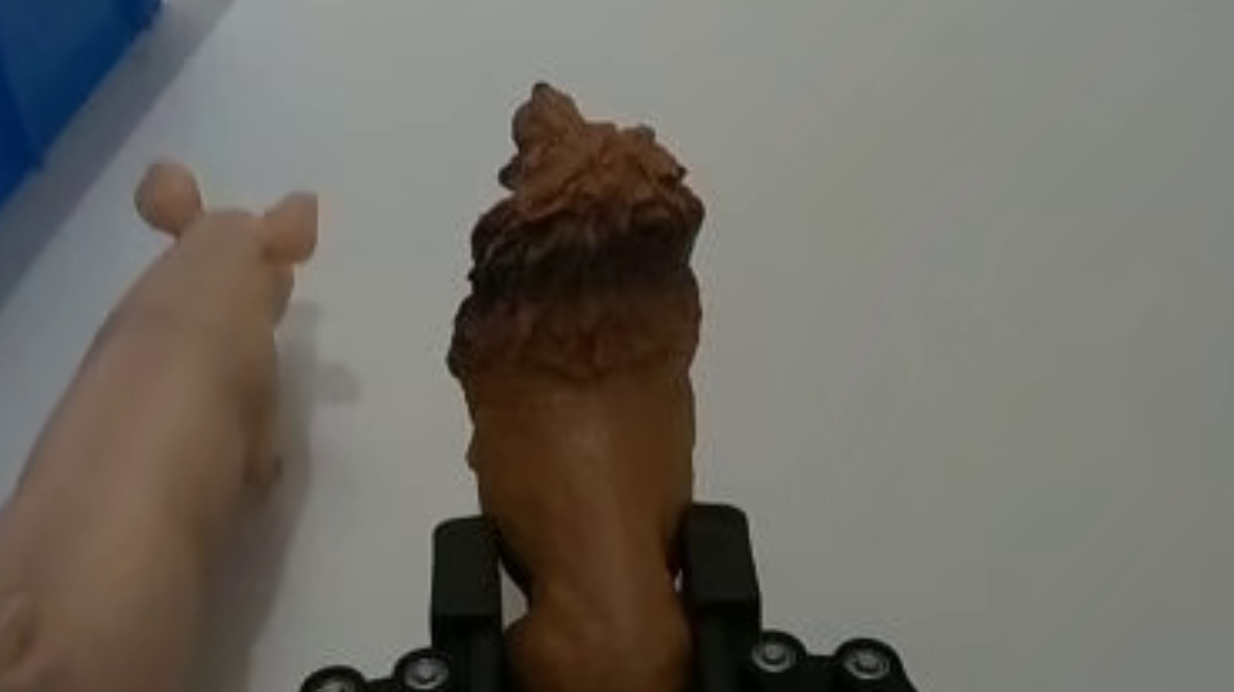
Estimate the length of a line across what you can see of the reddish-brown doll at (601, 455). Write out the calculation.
Physical size ≈ 2.8 cm
Endpoints: (470, 451), (694, 458)
Apparent size = sqrt((694 - 470)^2 + (458 - 451)^2) = 224 px
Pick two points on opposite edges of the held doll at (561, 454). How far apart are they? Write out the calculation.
Physical size ≈ 2.8 cm
Endpoints: (470, 452), (691, 457)
Apparent size = sqrt((691 - 470)^2 + (457 - 452)^2) = 221 px
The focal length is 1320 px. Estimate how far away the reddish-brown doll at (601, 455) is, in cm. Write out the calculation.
Depth = focal length * physical size / apparent size = 1320 * 2.8 / 224 = 16.5 cm
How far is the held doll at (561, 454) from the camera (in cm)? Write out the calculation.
Depth = focal length * physical size / apparent size = 1320 * 2.8 / 221 = 16.7 cm
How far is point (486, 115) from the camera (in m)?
0.30
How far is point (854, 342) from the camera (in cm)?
26.1
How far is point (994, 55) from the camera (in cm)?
32.3
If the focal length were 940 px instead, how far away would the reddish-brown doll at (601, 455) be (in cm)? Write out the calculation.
Depth = focal length * physical size / apparent size = 940 * 2.8 / 224 = 11.8 cm
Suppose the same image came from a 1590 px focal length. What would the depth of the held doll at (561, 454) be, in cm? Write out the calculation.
Depth = focal length * physical size / apparent size = 1590 * 2.8 / 221 = 20.1 cm
